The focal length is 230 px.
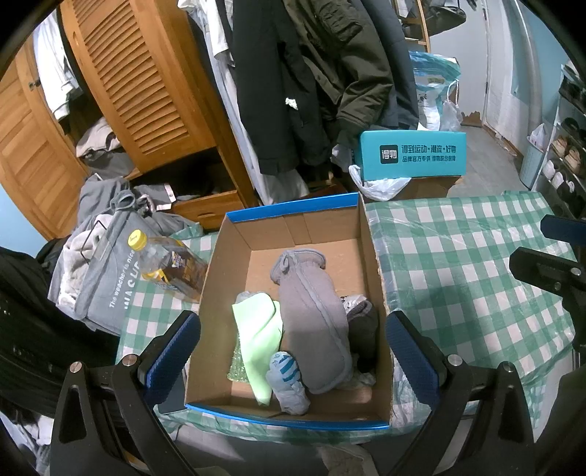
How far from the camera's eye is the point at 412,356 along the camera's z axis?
7.7 centimetres

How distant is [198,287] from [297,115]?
496 mm

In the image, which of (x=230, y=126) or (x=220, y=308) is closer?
(x=220, y=308)

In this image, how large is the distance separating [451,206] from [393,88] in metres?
0.35

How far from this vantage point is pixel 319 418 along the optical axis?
0.673 feet

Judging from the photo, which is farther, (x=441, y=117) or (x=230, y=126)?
(x=230, y=126)

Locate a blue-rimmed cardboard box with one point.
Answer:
[374, 265]

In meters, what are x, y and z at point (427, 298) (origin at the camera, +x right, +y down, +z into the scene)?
(0.217, 0.083, 0.305)

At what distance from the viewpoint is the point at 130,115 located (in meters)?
0.53

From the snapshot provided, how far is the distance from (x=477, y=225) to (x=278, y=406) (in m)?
0.51

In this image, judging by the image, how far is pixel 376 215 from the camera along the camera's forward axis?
0.41 m

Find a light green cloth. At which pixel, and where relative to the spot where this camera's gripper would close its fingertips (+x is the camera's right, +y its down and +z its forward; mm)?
[258,337], offset (-50, 103, 188)

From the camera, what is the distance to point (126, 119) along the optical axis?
0.54m

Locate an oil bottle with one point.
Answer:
(172,267)

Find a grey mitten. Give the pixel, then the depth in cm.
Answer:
[315, 322], 26.2 cm

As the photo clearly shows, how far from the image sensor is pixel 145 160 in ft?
2.28

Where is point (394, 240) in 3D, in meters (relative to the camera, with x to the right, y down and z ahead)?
(0.185, -0.011, 0.373)

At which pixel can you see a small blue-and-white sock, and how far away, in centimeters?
(288, 381), 24.6 centimeters

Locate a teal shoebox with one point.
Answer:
(414, 154)

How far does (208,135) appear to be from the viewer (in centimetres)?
62.8

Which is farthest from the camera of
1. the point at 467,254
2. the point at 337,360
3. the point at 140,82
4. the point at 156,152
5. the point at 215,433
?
the point at 156,152

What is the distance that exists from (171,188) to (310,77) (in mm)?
787

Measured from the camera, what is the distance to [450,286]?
0.31m
